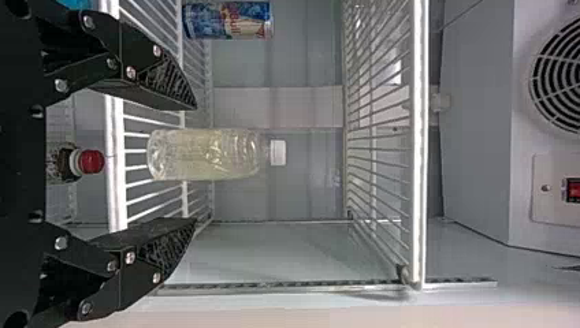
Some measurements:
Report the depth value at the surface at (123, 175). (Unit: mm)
271

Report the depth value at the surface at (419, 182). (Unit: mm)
277

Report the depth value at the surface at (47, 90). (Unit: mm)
90

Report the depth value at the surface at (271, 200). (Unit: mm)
621

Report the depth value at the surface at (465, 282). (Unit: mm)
317

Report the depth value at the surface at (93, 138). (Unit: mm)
608

